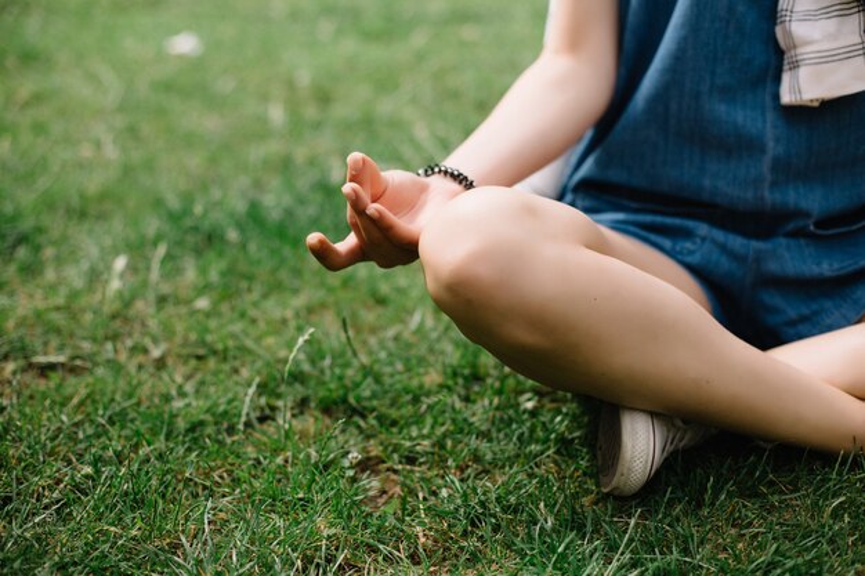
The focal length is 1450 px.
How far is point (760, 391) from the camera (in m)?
1.471
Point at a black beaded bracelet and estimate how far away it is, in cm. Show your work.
Position in the image: (448, 174)
Endpoints: (417, 170), (473, 183)
Span in the image = sqrt((473 - 417)^2 + (183 - 170)^2) = 57 px
Actual span: about 6.1 cm
Distance from the camera = focal length * actual span / span in the image = 1450 * 6.1 / 57 = 155.2 cm
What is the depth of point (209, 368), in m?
1.799
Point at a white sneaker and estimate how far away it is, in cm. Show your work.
Position in the image: (639, 446)
Endpoints: (599, 464), (713, 428)
Span in the image = sqrt((713 - 599)^2 + (464 - 428)^2) = 120 px
Actual span: about 12.3 cm
Distance from the camera = focal length * actual span / span in the image = 1450 * 12.3 / 120 = 148.6 cm
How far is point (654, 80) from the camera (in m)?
1.595
